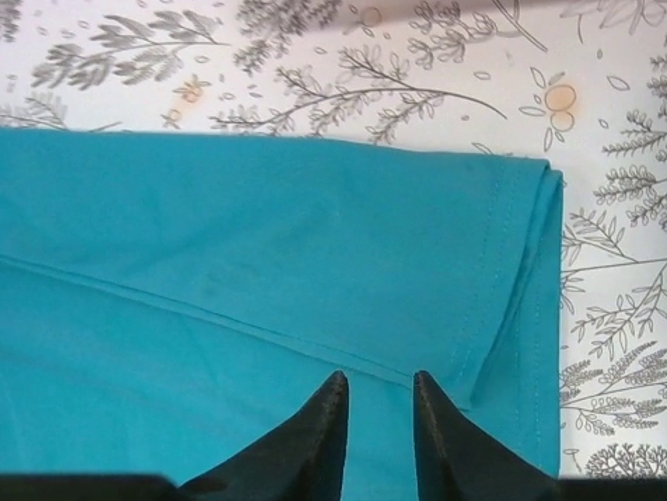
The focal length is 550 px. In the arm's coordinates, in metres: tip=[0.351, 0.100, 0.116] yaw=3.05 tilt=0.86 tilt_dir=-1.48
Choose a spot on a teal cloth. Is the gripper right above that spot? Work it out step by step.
Teal cloth: pixel (152, 295)
Going straight down, the gripper lands at: (428, 347)
Error right in the image ≈ -0.139 m
Error up in the image ≈ 0.023 m
Image right, in the arm's axes = (cos(yaw), sin(yaw)) = (cos(3.05), sin(3.05)) = (-0.996, 0.091)
Image up, in the arm's axes = (-sin(yaw), cos(yaw)) = (-0.091, -0.996)
Move = error right * image right + error up * image up = -0.139 * (-0.996, 0.091) + 0.023 * (-0.091, -0.996) = (0.136, -0.036) m
New position = tip + move = (0.351, 0.100) + (0.136, -0.036) = (0.487, 0.064) m
Length of the move = sqrt(0.136^2 + (-0.036)^2) = 0.141 m
Lined up (within 0.02 m)? 0.141 >= 0.02, so no
